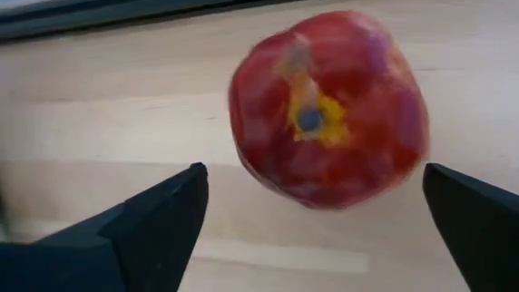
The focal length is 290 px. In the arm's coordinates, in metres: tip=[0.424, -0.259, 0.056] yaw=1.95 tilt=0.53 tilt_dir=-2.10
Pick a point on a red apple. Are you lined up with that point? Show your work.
Red apple: pixel (329, 121)
Spot straight below the gripper: (316, 178)
Error right in the picture ≈ 0.009 m
Error up in the picture ≈ 0.020 m
Picture right, in the arm's axes = (cos(yaw), sin(yaw)) = (cos(1.95), sin(1.95)) = (-0.370, 0.929)
Picture up, in the arm's axes = (-sin(yaw), cos(yaw)) = (-0.929, -0.370)
Move = error right × picture right + error up × picture up = 0.009 × (-0.370, 0.929) + 0.020 × (-0.929, -0.370) = (-0.022, 0.001) m
New position = tip + move = (0.424, -0.259) + (-0.022, 0.001) = (0.402, -0.258) m
Distance to move = √((-0.022)² + 0.001²) = 0.022 m
Lined up (within 0.02 m)? 0.022 ≥ 0.02, so no
